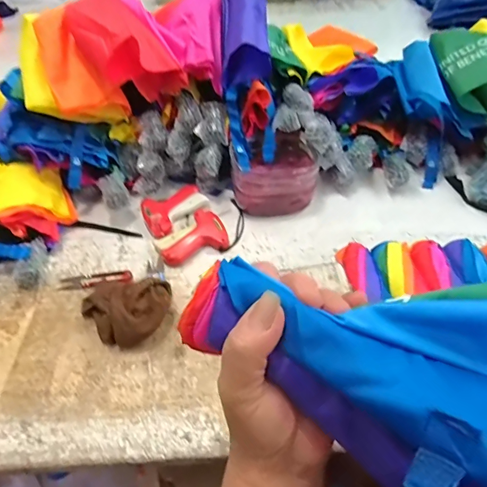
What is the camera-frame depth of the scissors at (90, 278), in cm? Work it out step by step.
Edge pixels: (59, 285), (132, 276)
Actual size parallel to the image plane ≈ 12.0 cm
Size in pixels = sqrt((132 - 59)^2 + (285 - 276)^2) = 74 px
Focal length ≈ 390 px
Depth = focal length * actual size / size in pixels = 390 * 12.0 / 74 = 63.2 cm
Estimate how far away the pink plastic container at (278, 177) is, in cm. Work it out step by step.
Edge pixels: (231, 174), (318, 174)
Actual size parallel to the image plane ≈ 16.3 cm
Size in pixels = 318 - 231 = 87 px
Depth = focal length * actual size / size in pixels = 390 * 16.3 / 87 = 73.1 cm
